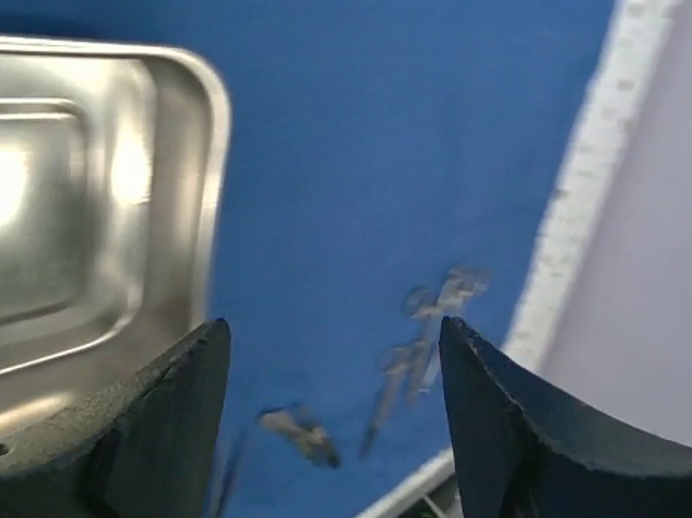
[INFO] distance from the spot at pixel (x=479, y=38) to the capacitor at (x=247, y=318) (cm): not in view
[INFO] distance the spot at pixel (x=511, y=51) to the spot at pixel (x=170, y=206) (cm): 30
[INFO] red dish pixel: red dish not visible
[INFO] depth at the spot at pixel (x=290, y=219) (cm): 34
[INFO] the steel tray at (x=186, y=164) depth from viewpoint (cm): 25
